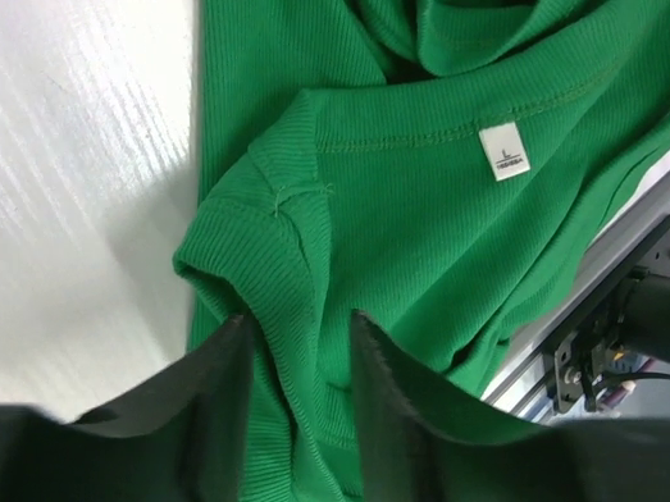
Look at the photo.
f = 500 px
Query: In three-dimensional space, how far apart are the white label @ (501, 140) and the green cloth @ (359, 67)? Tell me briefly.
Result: Just about 2.1 in.
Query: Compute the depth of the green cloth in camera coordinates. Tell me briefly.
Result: Roughly 6.4 in from the viewpoint.
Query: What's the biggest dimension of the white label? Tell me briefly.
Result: Around 0.7 in long.
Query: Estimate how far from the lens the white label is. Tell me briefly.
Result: 6.6 in from the camera.
